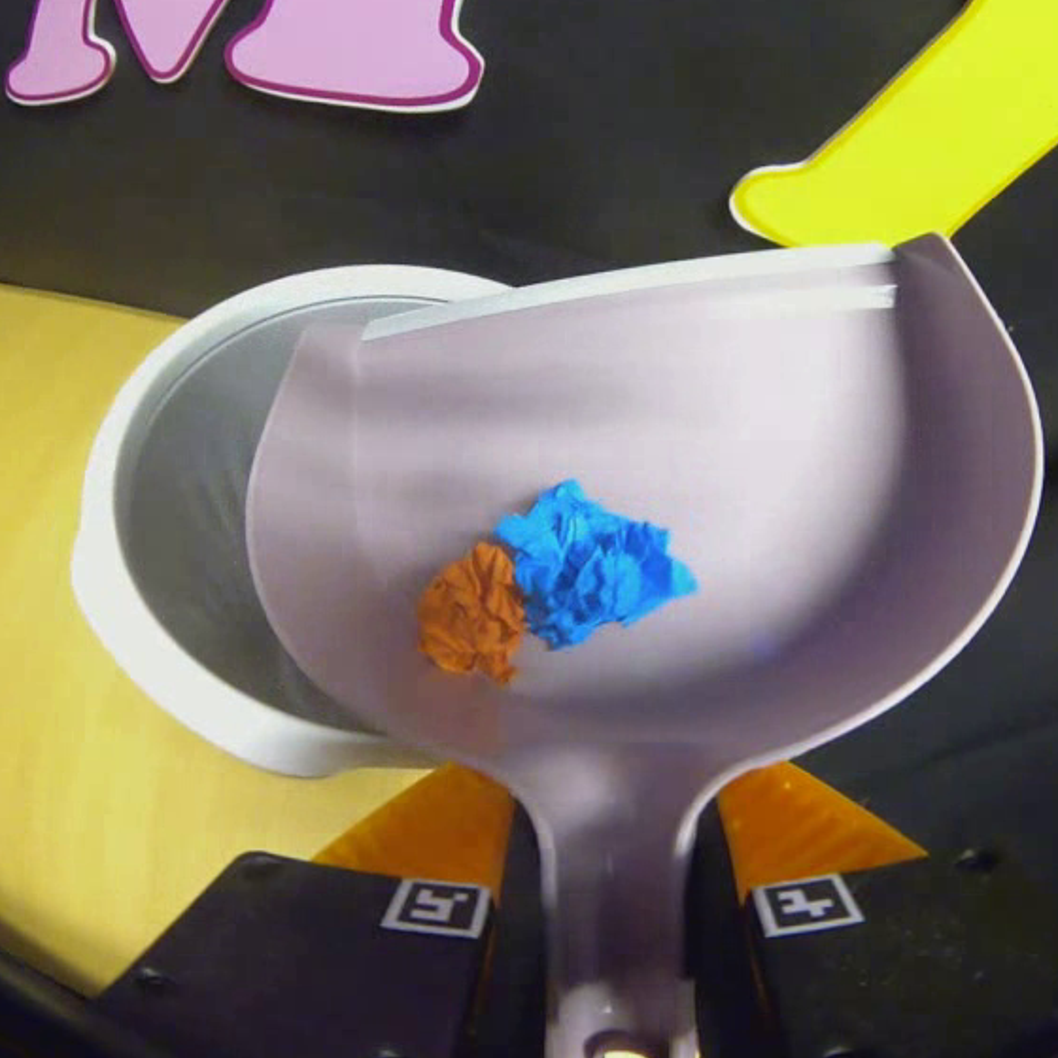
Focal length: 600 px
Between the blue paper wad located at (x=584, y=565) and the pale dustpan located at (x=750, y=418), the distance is 6.6 centimeters.
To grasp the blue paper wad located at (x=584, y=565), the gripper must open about 4.2 centimeters.
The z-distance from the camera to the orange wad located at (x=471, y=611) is 16.3 centimeters.
